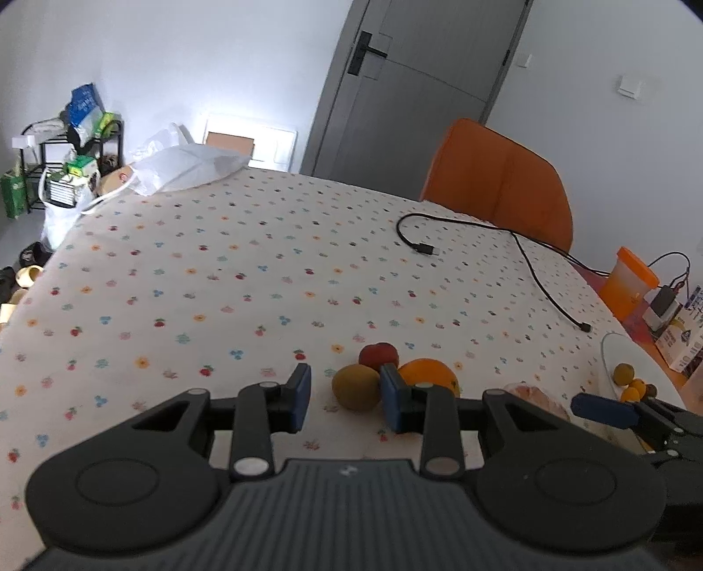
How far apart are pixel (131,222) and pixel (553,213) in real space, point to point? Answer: 0.901 m
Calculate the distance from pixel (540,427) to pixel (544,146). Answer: 1.504 m
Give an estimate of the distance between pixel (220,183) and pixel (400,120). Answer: 1.446 m
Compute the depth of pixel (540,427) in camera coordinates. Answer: 0.072 m
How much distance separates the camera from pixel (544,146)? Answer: 1.142 m
